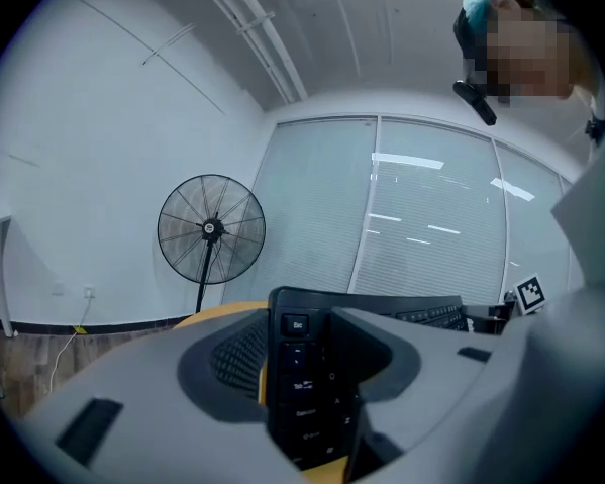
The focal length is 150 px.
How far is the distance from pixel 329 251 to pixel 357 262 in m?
0.198

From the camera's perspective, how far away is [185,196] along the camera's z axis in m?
0.784

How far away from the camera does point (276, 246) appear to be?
118.6cm

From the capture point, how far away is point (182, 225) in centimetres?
80.8

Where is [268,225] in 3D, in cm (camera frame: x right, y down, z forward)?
(-28.7, -13.5, 124.1)

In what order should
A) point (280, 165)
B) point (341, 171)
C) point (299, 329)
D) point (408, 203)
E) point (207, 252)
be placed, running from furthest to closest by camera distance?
1. point (280, 165)
2. point (341, 171)
3. point (207, 252)
4. point (408, 203)
5. point (299, 329)

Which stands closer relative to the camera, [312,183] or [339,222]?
[339,222]

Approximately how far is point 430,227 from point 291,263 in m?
0.992

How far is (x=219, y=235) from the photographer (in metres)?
0.991

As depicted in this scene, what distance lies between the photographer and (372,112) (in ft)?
3.332

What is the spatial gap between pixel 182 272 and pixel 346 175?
1346 mm

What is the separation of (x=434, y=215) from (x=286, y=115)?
1.703 metres

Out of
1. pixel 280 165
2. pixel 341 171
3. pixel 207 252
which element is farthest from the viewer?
pixel 280 165

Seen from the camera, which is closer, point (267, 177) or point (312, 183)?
point (312, 183)

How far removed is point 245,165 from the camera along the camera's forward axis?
4.626 feet

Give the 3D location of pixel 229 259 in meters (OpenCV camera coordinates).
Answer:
(-0.539, 0.130, 1.058)

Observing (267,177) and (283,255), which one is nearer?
(283,255)

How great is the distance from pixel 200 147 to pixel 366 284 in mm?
1619

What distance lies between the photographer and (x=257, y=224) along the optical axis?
3.632 feet

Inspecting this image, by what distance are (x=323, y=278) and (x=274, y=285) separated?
1.288ft

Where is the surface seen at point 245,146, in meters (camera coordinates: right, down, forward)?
(-0.591, -1.004, 1.362)

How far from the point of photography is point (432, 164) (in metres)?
0.828

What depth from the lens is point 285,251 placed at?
1.152 meters
